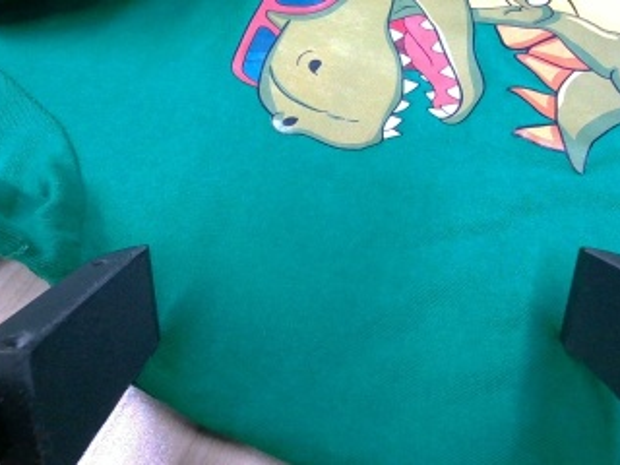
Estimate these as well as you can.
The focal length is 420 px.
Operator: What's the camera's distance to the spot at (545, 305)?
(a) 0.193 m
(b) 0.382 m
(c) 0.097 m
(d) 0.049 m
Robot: c
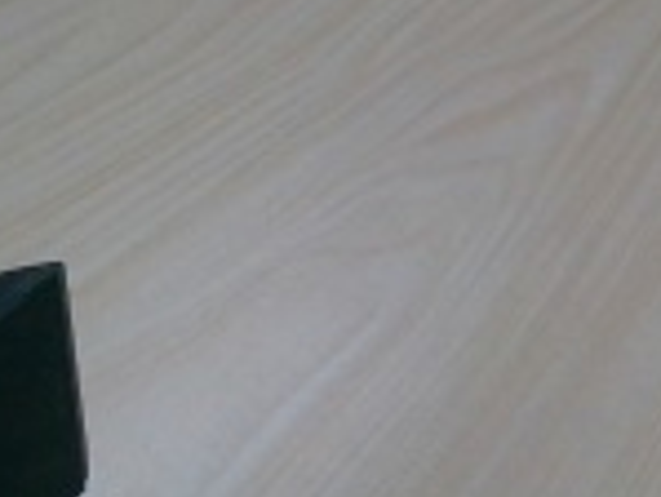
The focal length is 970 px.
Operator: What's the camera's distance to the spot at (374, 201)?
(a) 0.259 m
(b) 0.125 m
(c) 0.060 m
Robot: a
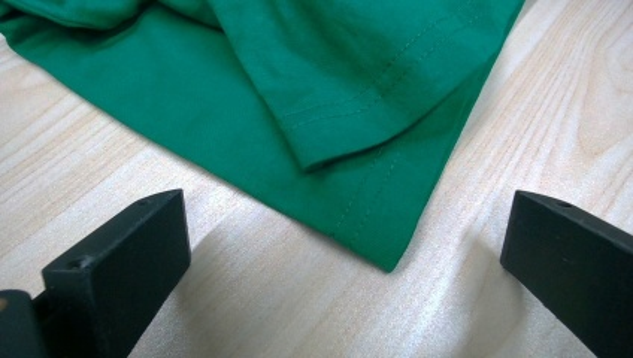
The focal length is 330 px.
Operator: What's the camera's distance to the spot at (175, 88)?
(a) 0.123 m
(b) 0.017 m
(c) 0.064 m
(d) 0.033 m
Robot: a
